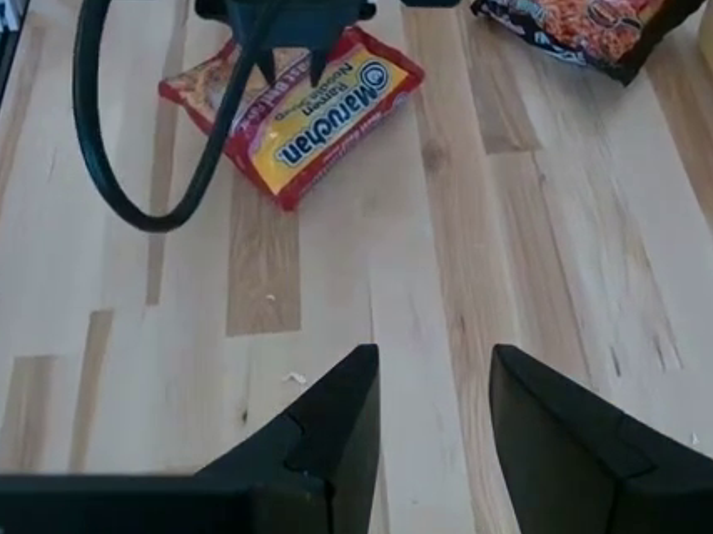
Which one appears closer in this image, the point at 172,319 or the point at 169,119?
the point at 172,319

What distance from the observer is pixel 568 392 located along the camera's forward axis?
8.0 cm

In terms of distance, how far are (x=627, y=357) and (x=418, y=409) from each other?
12.6 cm

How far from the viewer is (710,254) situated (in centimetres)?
33.0

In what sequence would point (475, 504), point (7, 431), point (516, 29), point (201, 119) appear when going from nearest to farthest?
1. point (475, 504)
2. point (7, 431)
3. point (201, 119)
4. point (516, 29)

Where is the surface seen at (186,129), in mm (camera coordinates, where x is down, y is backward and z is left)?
(-103, -413, 127)

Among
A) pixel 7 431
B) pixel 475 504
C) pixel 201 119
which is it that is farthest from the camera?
pixel 201 119

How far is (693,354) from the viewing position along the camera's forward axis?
11.96 inches

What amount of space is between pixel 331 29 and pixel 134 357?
0.223 meters

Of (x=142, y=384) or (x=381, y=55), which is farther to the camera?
(x=381, y=55)

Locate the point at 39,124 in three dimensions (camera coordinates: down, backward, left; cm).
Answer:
(-11.0, -42.8, 24.3)

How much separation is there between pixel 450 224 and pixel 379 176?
6.1cm

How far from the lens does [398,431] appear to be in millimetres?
301

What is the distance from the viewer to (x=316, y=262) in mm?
353

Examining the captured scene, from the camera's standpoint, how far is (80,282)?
1.187ft

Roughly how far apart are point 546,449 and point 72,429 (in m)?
0.318

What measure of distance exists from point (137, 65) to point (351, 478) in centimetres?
45.9

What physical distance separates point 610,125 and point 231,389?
314 mm

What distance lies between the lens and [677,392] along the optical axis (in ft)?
0.969

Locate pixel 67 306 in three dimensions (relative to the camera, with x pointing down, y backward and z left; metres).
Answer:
(0.025, -0.355, 0.185)

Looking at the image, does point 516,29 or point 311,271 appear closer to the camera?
point 311,271

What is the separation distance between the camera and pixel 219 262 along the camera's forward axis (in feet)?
1.179

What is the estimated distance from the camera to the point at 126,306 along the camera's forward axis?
0.351 metres
